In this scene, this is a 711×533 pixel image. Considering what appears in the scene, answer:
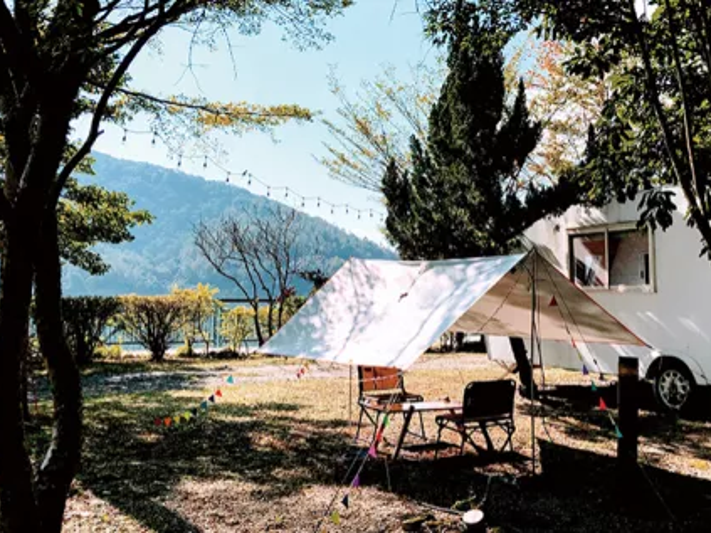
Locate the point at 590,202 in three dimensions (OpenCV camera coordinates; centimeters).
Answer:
(286, -78, 851)

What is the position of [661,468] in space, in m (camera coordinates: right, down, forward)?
(2.50, 1.65, 5.68)

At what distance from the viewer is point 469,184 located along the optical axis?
12.3 m

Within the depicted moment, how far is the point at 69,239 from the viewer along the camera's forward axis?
13.9 metres

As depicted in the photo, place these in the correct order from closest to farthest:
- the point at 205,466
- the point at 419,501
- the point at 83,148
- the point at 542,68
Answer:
the point at 83,148 < the point at 419,501 < the point at 205,466 < the point at 542,68

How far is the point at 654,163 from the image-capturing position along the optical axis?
4106mm

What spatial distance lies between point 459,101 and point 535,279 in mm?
6927

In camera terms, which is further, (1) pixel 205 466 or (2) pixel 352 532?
(1) pixel 205 466

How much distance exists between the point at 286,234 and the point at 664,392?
13.5 meters

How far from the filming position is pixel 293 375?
12874 mm

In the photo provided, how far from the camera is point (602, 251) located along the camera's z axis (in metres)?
8.55

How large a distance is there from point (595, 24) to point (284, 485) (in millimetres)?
3824

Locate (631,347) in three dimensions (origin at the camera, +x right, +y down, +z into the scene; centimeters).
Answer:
(317, 93, 803)

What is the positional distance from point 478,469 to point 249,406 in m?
4.18

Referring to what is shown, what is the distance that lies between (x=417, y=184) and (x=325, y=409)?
6308mm

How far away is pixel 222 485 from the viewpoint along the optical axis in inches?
211

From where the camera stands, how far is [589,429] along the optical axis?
288 inches

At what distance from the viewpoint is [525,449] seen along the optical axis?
6.48 meters

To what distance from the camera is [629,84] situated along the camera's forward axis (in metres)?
4.14

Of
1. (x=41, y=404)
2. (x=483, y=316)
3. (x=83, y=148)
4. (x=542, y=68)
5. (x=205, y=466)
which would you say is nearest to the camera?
(x=83, y=148)

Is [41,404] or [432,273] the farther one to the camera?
[41,404]

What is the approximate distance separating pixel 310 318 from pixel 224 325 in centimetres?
1069

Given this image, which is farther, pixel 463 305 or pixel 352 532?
pixel 463 305
